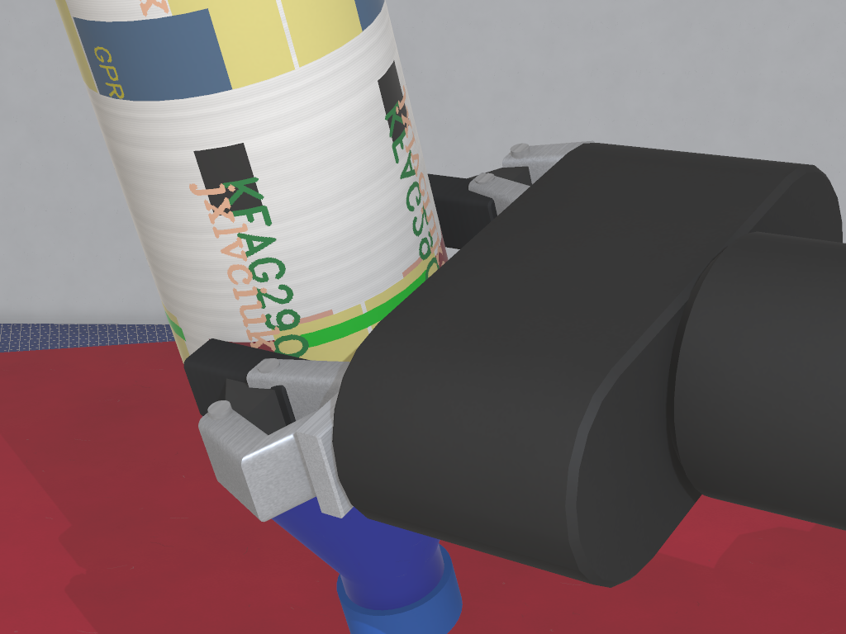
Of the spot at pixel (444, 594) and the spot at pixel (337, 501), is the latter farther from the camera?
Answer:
nope
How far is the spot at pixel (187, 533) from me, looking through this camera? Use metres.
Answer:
Close to 0.683 metres.
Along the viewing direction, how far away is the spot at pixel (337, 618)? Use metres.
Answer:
Estimated at 0.614 metres.
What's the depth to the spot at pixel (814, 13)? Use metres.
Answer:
That's 3.075 metres.
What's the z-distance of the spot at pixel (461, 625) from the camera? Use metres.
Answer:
Its depth is about 0.609 metres.
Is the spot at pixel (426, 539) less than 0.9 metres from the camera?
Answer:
yep
